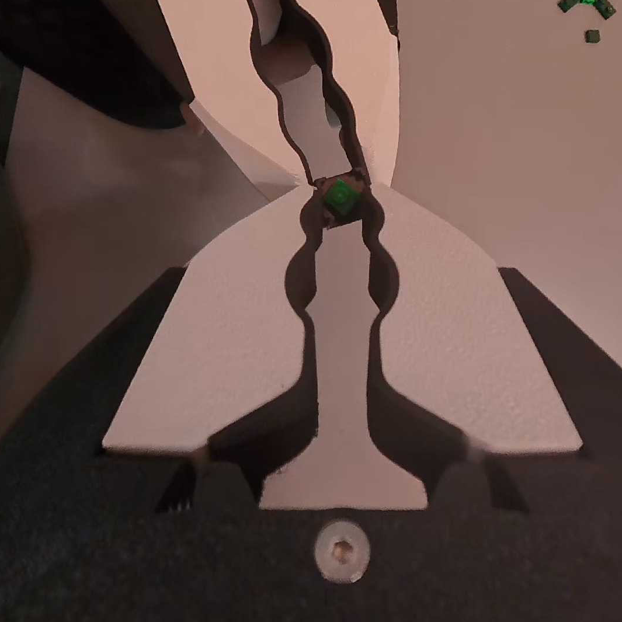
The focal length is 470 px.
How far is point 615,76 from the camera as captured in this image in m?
0.282

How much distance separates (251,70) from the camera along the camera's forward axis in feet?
0.450

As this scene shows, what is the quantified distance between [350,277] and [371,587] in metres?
0.240

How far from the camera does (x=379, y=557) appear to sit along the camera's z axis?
5.5cm

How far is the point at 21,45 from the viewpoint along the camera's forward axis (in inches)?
10.00

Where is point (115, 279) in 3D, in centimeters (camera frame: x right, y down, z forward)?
(-11.2, -2.2, 28.3)

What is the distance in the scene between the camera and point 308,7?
13.5 centimetres

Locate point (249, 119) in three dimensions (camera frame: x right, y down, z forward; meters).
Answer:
(-0.019, -0.060, 0.139)

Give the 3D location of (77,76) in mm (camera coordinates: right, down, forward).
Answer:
(-133, -135, 256)

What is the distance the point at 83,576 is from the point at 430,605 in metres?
0.035

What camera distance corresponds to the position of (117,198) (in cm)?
27.9

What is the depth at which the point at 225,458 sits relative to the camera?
71 millimetres

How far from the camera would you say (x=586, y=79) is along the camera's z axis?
28.1 centimetres

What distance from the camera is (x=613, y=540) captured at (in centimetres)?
5.8
